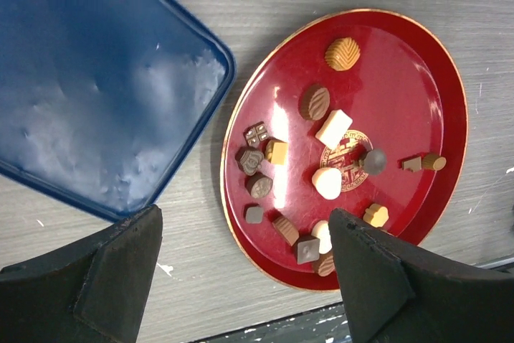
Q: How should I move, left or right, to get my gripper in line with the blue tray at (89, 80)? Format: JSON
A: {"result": "left"}
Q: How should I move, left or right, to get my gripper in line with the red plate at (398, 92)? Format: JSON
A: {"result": "right"}
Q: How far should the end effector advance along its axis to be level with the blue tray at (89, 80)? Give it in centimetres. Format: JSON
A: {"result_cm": 13.5}
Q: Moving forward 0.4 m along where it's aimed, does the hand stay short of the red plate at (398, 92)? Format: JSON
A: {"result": false}
